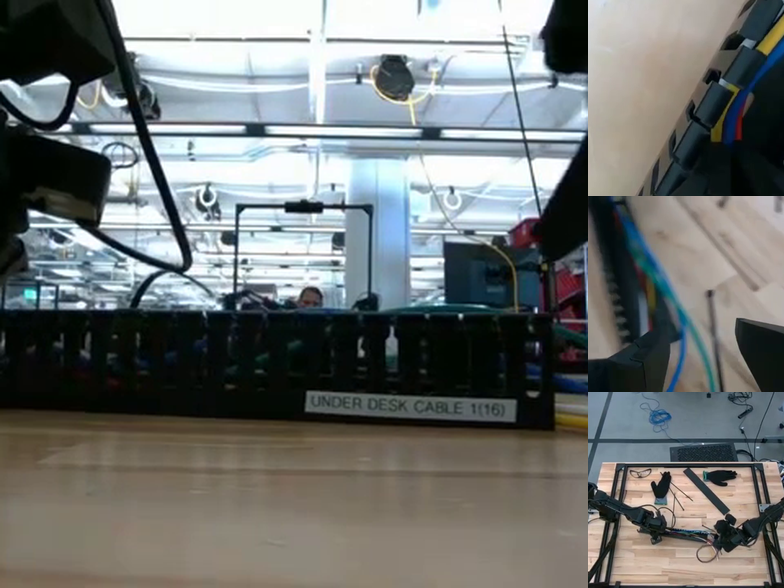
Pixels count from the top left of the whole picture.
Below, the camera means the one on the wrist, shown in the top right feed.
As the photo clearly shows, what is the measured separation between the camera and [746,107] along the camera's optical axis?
0.375ft

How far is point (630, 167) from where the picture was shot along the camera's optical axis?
0.386ft

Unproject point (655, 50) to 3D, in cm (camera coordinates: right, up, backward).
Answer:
(-1.3, 2.1, -11.0)

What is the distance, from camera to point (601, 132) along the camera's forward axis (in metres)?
0.115

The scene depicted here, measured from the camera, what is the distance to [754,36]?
0.267 feet

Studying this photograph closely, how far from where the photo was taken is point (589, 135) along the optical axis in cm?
11.5

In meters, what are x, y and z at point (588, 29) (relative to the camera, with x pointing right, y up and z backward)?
(-0.041, 0.029, -0.109)

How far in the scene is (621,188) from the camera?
11.9cm

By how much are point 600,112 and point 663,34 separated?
1.75 inches

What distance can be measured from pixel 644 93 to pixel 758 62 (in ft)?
0.179

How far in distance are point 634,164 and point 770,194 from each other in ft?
0.245

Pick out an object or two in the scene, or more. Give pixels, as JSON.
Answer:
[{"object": "cables", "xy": [767, 43]}]

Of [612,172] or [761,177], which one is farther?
[612,172]

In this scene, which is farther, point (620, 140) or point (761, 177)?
point (620, 140)

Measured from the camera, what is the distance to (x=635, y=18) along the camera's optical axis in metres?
0.109

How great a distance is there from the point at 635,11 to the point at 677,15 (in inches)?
0.70

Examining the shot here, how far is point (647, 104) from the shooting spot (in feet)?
0.373

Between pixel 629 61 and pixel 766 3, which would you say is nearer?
pixel 766 3
